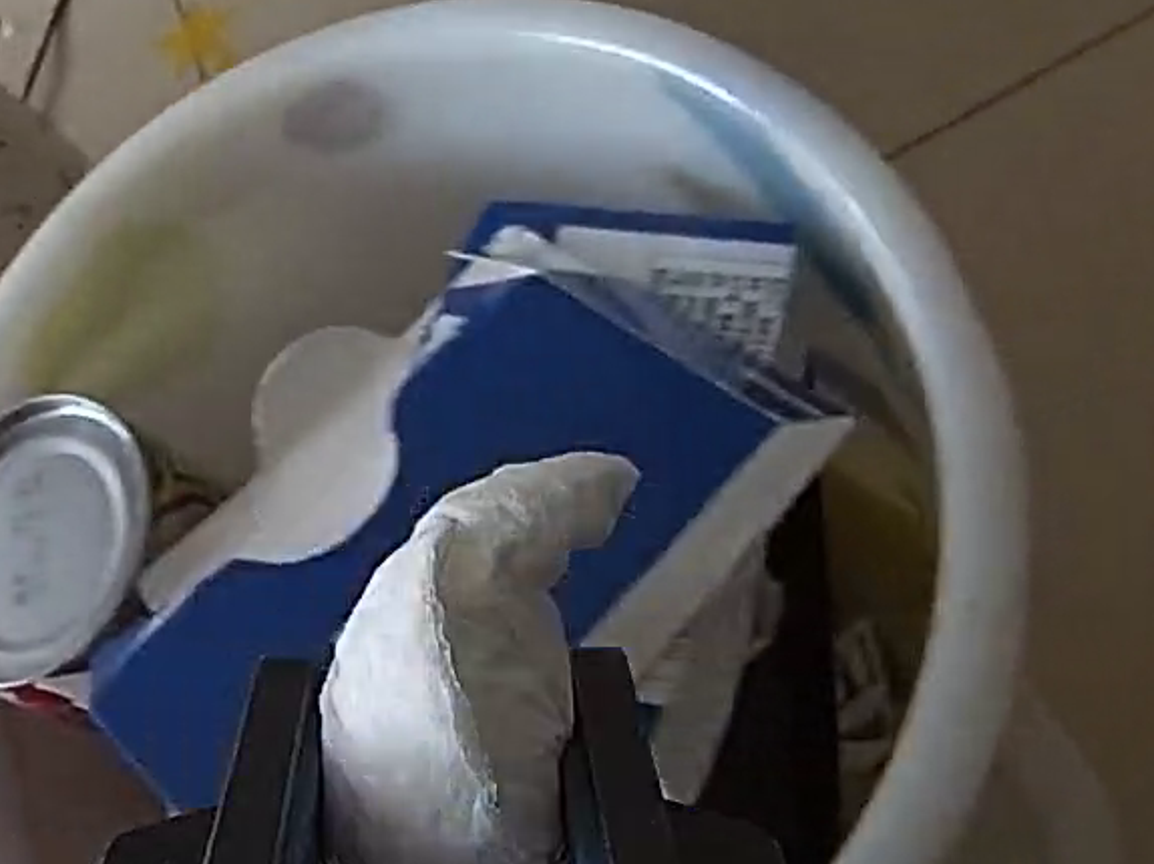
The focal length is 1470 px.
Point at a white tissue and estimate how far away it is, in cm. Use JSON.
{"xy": [447, 706], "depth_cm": 10.0}
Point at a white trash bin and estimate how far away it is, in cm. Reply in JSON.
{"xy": [302, 189], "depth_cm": 28.1}
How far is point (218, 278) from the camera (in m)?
0.289
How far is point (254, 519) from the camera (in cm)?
21.7
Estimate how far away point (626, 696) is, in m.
0.106
